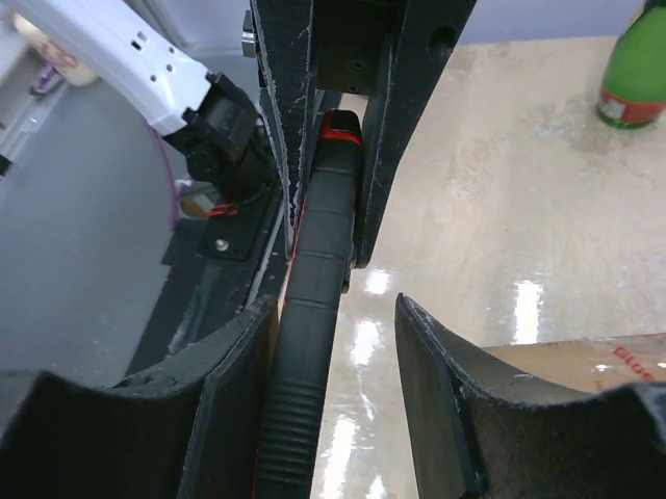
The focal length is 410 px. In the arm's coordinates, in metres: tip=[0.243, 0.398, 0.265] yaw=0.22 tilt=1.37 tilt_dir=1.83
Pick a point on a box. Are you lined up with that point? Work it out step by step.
Box: pixel (597, 364)
Where the gripper would land if it went straight down: (337, 305)
Gap right in the picture ≈ 0.100 m
Gap up in the picture ≈ -0.015 m
Picture right, in the arm's axes = (cos(yaw), sin(yaw)) = (cos(0.22), sin(0.22)) = (0.976, 0.218)
Picture up, in the arm's axes = (-sin(yaw), cos(yaw)) = (-0.218, 0.976)
Move = gap right × picture right + gap up × picture up = 0.100 × (0.976, 0.218) + (-0.015) × (-0.218, 0.976) = (0.101, 0.007) m
Target = tip + move = (0.243, 0.398) + (0.101, 0.007) = (0.344, 0.405) m
Length of the move = √(0.101² + 0.007²) = 0.101 m
Lined up (within 0.02 m)? 0.101 ≥ 0.02, so no
